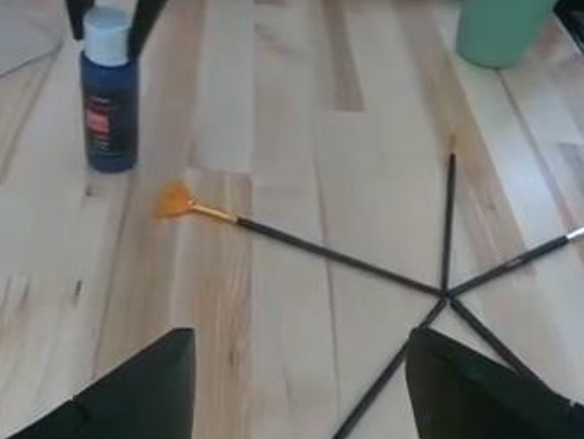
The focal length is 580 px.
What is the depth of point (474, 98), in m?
0.48
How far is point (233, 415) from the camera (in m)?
0.27
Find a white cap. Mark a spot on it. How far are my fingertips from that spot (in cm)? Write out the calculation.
Where the fingertips would meet: pixel (314, 351), depth ≈ 11.0 cm
White cap: pixel (105, 20), depth ≈ 30.1 cm
Forward = object depth − fingertip depth = 30.1 − 11.0 = 19.1 cm
Right of the fingertips ≈ -9.2 cm
Down from the fingertips ≈ -14.0 cm
Distance = √(forward² + right² + down²) = √(19.1² + (-9.2)² + (-14.0)²) = 25.4 cm
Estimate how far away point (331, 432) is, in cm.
27.3
